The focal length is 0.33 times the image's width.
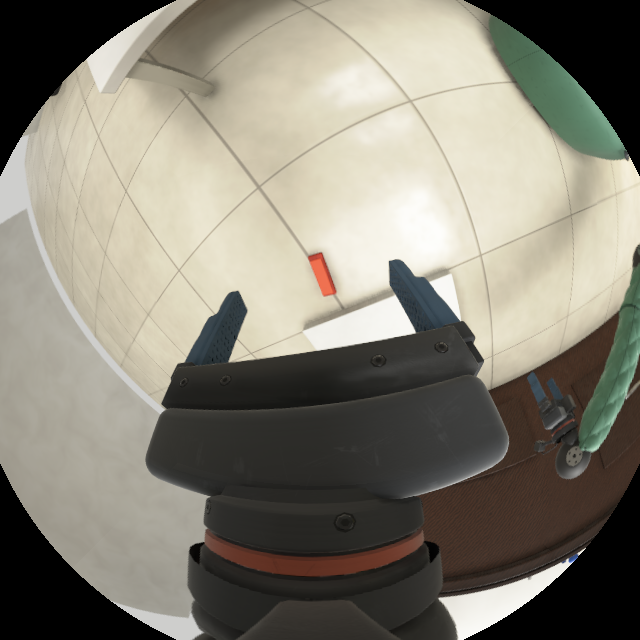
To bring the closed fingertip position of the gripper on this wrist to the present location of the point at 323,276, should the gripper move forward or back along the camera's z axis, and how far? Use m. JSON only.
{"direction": "forward", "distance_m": 0.376}

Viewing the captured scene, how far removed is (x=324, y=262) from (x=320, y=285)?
0.202 ft

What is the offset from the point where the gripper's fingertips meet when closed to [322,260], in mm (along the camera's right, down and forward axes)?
(11, -123, 361)

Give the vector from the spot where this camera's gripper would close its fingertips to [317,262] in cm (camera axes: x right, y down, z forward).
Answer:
(-0.1, -11.7, 35.7)

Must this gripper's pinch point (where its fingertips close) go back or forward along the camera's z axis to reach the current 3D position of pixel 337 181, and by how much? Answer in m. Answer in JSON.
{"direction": "forward", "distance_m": 0.253}

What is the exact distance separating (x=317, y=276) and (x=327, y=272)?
0.027 metres

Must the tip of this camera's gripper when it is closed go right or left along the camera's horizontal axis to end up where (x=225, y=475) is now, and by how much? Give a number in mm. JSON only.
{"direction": "left", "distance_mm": 19}

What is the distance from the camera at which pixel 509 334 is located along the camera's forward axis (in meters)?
0.536

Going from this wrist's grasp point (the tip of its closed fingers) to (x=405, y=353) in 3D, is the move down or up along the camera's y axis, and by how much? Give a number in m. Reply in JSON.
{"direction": "down", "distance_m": 0.035}

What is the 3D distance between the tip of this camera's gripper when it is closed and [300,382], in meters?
0.101

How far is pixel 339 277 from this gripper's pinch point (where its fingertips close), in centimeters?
41.0

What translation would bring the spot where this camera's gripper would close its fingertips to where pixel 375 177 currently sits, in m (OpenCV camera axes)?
(0.128, -0.291, 0.232)

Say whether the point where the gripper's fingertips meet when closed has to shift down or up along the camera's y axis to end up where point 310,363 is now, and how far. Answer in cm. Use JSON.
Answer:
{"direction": "down", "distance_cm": 3.8}

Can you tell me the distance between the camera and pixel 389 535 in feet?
0.076

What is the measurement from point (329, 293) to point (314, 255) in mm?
107

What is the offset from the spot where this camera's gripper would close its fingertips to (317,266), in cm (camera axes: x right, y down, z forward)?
(-0.1, -10.8, 36.3)

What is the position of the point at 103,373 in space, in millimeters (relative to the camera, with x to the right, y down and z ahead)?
(-2487, 615, 1451)

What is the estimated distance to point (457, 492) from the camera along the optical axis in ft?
1.562

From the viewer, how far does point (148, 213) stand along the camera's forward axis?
19.48 inches

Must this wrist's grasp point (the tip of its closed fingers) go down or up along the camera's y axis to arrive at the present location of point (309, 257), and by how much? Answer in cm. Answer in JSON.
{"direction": "up", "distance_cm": 13.2}
